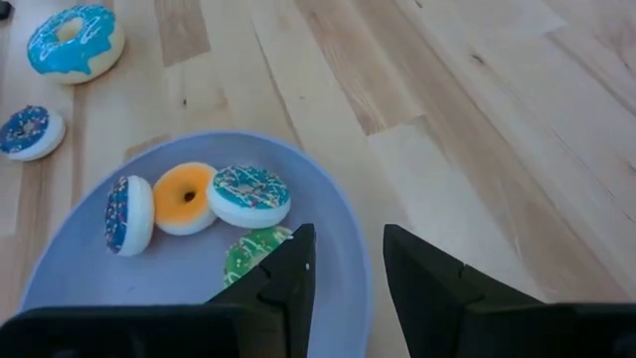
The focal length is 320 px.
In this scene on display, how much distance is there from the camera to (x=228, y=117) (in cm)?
25.2

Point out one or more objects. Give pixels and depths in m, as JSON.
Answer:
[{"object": "lavender plate", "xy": [338, 215], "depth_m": 0.183}]

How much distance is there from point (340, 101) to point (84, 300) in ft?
0.69

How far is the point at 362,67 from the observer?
0.25 m

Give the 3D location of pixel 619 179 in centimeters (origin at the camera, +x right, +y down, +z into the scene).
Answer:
(17.4, -0.1, 18.5)

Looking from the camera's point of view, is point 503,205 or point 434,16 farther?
point 434,16

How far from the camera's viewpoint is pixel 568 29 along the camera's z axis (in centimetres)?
23.7

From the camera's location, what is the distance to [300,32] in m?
0.28

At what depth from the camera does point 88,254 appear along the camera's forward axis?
204 millimetres

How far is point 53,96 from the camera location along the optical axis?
296 mm

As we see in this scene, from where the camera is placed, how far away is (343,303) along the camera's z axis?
0.17m

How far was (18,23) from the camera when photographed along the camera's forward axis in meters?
0.36

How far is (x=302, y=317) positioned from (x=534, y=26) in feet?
0.92

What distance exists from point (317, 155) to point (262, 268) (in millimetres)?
156

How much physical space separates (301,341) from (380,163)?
152 mm

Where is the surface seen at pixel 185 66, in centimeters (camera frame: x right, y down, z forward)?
(-11.8, -10.2, 28.6)

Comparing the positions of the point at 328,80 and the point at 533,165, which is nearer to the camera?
the point at 533,165

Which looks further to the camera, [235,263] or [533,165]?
[533,165]
